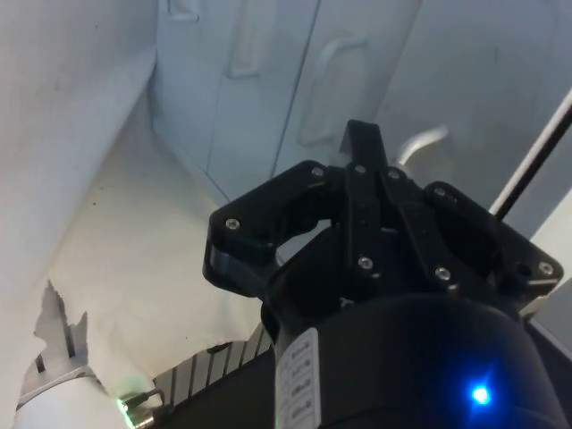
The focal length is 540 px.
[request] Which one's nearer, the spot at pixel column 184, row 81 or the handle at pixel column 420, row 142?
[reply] handle at pixel column 420, row 142
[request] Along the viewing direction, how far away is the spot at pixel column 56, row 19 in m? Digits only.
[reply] 0.402
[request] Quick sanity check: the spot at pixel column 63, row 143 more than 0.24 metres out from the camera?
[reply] Yes.
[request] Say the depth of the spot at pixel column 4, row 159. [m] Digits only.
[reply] 0.453
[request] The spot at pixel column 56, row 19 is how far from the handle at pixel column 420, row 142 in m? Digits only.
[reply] 0.294
